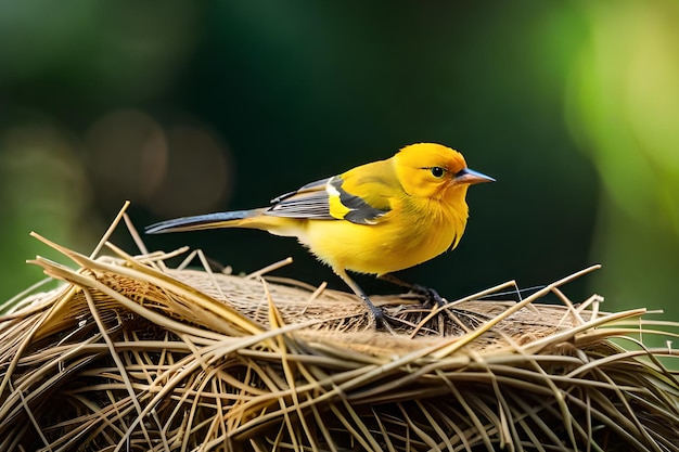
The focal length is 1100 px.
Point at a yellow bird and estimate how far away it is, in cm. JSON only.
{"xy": [368, 215], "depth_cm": 41.0}
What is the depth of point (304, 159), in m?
0.550
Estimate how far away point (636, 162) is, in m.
0.567
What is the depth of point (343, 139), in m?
0.552
